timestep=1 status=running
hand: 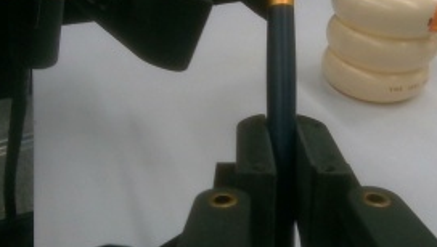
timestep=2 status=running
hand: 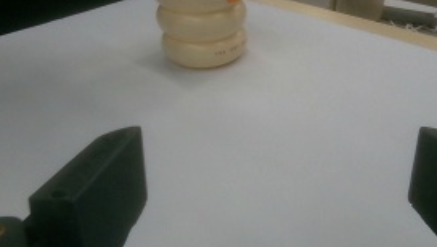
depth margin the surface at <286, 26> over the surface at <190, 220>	25.0 cm
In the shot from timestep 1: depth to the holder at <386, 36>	27.4 cm
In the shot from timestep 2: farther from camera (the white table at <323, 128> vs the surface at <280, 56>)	the surface at <280, 56>
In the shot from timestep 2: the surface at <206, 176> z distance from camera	27.0 cm
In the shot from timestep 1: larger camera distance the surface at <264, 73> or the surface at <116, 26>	the surface at <264, 73>
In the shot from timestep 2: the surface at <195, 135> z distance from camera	31.0 cm
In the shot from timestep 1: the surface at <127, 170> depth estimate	25.7 cm
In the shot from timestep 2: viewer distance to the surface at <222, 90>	36.6 cm
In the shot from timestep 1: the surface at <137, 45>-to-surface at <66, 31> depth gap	34.1 cm
